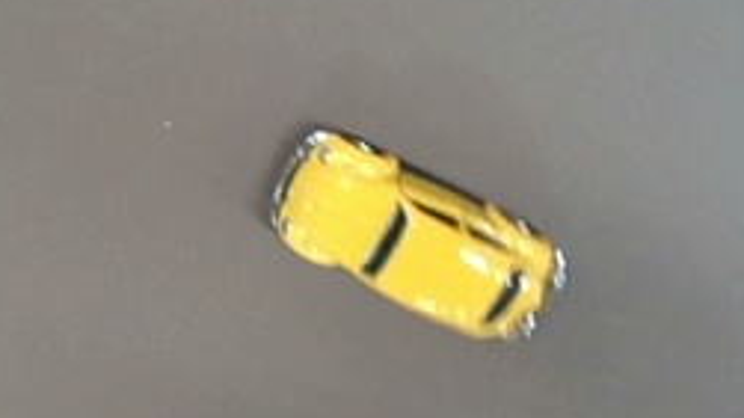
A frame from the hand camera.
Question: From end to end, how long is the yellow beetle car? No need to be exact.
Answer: I'd guess 11 centimeters.

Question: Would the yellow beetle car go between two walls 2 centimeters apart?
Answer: no

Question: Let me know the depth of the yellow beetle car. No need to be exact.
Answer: Depth: 41 centimeters.

